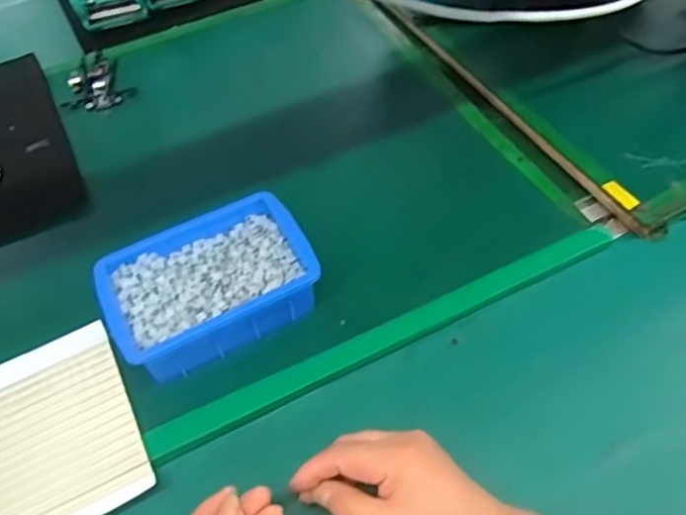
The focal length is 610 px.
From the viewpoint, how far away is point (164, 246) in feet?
1.552

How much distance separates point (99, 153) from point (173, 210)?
0.105 m

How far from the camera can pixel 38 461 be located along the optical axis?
0.415 meters

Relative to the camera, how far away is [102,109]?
638 mm

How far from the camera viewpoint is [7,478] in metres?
0.407

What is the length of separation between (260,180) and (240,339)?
196mm

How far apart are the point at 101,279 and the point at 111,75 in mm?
319

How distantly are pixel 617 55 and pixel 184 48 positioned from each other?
1.546 ft

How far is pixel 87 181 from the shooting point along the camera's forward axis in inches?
23.17

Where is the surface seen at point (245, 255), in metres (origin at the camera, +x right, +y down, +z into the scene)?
(-0.076, -0.002, 0.474)

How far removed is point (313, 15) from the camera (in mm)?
694

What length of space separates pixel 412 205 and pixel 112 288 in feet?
0.895

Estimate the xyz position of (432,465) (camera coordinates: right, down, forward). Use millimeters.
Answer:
(52, 123, 359)

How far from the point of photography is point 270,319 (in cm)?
45.3

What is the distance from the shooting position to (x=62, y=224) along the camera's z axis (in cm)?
56.1

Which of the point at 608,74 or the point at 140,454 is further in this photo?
the point at 608,74

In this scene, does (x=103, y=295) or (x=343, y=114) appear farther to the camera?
(x=343, y=114)

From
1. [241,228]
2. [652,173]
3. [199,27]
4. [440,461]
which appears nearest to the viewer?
[440,461]

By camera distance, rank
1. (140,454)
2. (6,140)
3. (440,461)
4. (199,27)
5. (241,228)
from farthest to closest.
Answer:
(199,27)
(6,140)
(241,228)
(140,454)
(440,461)

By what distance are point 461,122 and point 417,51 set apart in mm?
125

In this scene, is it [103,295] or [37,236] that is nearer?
[103,295]

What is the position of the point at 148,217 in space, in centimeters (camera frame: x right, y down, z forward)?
(-18.2, -3.8, 57.3)

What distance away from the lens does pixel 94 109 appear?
63.6 cm
